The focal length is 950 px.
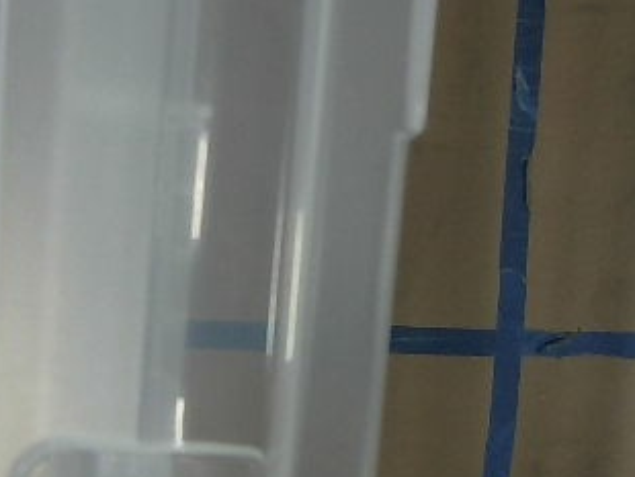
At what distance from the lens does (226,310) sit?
337 millimetres

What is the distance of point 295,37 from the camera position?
321 millimetres

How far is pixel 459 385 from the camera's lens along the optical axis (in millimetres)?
341

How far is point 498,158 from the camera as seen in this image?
0.327 metres

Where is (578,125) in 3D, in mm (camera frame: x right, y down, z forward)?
(91, -39, 324)

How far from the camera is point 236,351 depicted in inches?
13.35

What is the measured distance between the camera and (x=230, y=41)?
321mm

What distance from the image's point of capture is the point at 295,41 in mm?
321

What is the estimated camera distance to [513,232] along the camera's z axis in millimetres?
331

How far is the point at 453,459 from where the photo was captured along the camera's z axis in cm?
34.6

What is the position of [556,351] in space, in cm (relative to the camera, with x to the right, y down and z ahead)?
(8.6, 4.1, 33.8)
